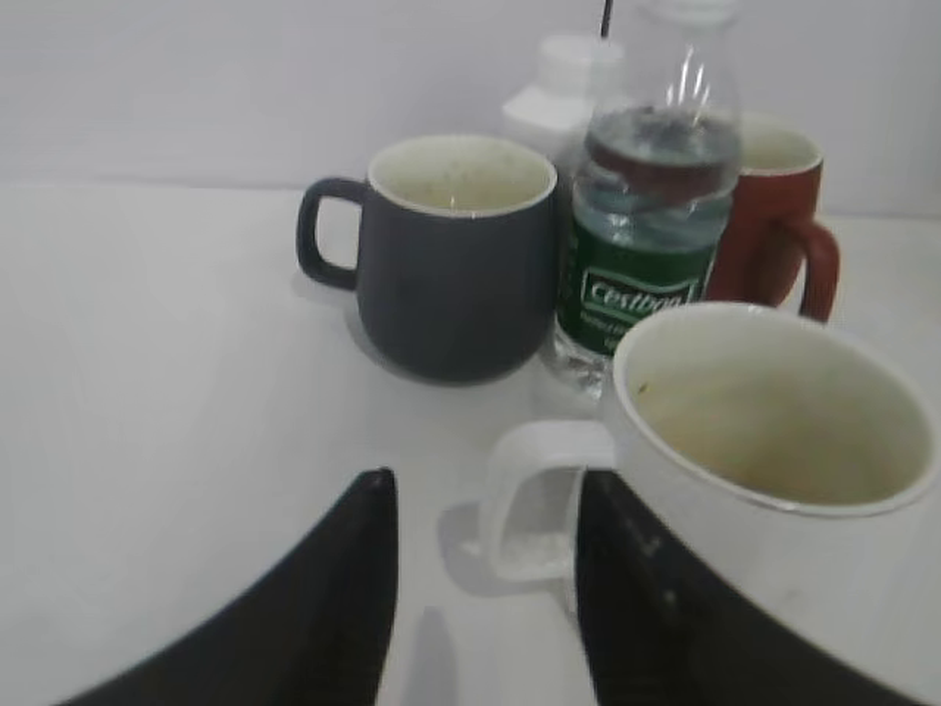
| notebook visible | No |
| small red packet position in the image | No small red packet visible |
